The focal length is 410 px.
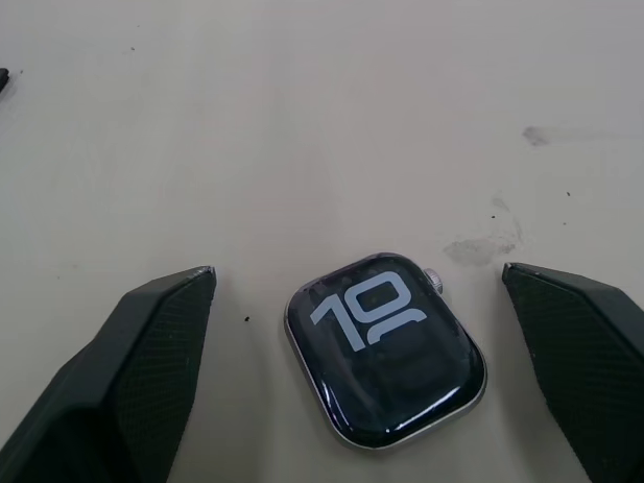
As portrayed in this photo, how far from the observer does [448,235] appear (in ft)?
0.375

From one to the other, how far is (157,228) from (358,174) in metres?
0.062

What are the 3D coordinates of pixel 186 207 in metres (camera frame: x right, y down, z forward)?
(-0.040, -0.010, 0.122)

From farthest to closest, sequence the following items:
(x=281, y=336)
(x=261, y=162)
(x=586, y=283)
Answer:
(x=261, y=162) > (x=281, y=336) > (x=586, y=283)

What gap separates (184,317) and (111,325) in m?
0.018

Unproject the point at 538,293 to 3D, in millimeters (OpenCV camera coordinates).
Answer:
(45, 11, 87)

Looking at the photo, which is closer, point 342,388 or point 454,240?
point 342,388

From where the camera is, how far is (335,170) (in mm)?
128

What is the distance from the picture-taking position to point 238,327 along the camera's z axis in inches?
3.99

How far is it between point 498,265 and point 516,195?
2.5cm

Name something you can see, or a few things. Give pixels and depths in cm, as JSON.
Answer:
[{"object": "watch", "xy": [383, 347], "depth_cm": 8.7}]

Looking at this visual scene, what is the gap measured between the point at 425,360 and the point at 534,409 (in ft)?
0.088

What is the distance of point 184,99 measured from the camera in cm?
15.2

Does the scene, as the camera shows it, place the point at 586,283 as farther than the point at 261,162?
No

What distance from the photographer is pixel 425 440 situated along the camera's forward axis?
8.7 cm

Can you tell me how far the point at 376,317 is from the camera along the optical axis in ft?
0.299

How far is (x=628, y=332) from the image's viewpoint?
0.208 ft

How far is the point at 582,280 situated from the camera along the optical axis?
0.080m
